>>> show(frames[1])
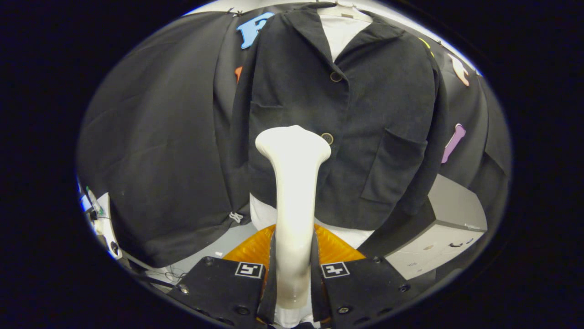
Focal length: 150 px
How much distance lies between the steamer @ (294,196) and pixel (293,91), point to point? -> 0.206 meters
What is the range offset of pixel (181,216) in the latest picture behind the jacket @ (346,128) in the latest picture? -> 0.558 meters
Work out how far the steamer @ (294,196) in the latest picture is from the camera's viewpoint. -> 0.121 meters
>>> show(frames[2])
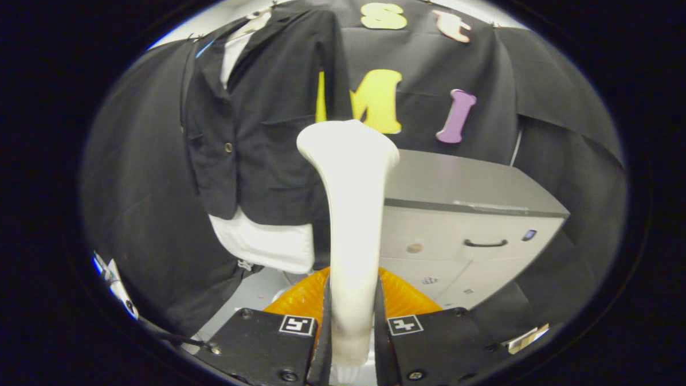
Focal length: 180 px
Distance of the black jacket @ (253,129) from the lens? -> 0.306 meters
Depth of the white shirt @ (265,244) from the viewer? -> 0.389 meters
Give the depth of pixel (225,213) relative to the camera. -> 0.382 meters
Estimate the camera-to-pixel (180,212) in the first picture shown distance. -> 0.771 meters
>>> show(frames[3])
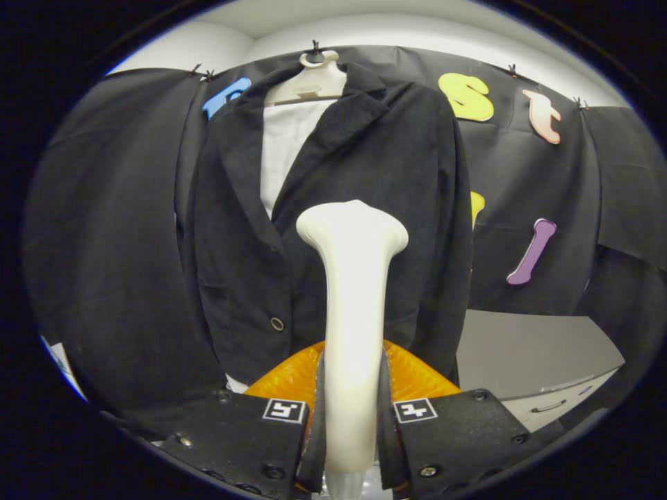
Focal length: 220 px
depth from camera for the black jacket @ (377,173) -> 0.238 meters
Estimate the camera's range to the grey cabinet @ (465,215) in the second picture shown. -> 0.242 meters
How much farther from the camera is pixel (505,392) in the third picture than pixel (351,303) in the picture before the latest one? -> 0.081 meters
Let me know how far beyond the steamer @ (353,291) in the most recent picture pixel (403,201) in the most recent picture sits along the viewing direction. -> 0.116 meters
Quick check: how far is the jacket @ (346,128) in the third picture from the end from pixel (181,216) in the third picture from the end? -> 1.209 meters
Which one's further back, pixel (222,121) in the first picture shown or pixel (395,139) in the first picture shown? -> pixel (222,121) in the first picture shown
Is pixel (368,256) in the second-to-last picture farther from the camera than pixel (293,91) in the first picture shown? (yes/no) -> no
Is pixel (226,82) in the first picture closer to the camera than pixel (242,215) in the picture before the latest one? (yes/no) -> no
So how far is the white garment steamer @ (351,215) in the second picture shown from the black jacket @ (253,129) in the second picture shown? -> 0.301 meters
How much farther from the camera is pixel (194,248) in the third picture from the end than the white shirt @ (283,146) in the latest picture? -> 0.545 meters
